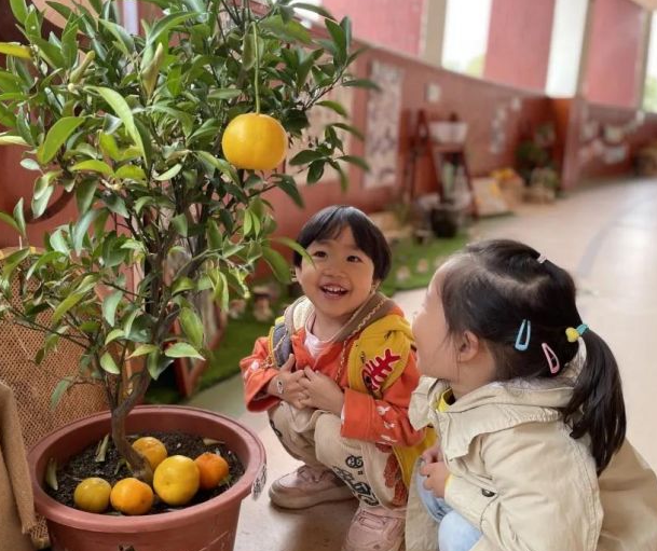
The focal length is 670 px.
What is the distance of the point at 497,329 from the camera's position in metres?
1.05

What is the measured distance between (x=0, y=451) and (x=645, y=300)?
333cm

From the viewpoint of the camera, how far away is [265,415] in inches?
79.5

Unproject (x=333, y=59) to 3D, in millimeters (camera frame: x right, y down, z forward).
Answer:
(8, -329, 1030)

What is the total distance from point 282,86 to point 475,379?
22.4 inches

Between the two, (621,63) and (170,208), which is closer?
(170,208)

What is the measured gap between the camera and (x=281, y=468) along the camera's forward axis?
1733 millimetres

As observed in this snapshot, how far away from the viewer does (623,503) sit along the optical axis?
111cm

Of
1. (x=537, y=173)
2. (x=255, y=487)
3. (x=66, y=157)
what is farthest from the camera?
(x=537, y=173)

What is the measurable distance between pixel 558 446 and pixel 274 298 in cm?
218

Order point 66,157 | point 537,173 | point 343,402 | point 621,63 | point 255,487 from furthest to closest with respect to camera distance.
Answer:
point 621,63 > point 537,173 > point 343,402 > point 255,487 > point 66,157

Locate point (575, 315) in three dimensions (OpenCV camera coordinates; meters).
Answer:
(0.39, 0.06, 1.06)

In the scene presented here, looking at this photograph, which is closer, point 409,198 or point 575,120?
point 409,198

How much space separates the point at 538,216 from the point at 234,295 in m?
5.52

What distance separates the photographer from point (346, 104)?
12.8ft

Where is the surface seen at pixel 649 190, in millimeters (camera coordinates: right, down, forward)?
(4190, -1109, 8866)

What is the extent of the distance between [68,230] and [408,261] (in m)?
3.16

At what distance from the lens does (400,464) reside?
1.40 m

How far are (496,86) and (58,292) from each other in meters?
6.09

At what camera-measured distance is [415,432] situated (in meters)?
1.35

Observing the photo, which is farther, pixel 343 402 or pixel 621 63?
pixel 621 63

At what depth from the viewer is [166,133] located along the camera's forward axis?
93 centimetres

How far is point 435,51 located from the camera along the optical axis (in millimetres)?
5372
